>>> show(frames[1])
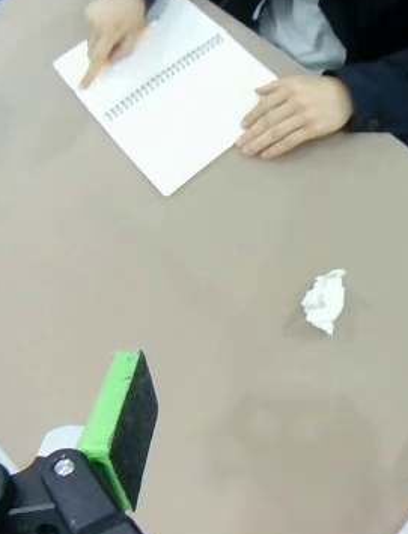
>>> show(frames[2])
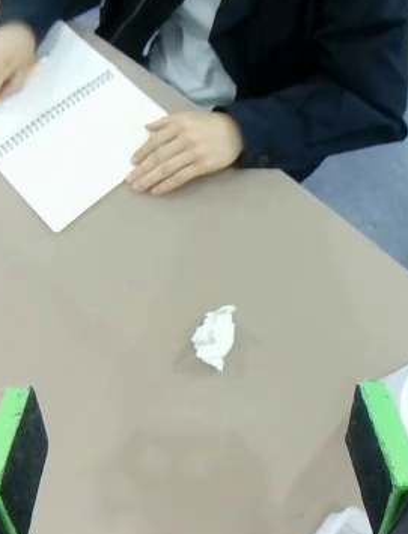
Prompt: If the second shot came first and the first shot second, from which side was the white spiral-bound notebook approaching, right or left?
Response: left

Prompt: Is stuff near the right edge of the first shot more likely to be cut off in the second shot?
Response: no

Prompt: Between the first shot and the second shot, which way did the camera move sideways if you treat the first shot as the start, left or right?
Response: right

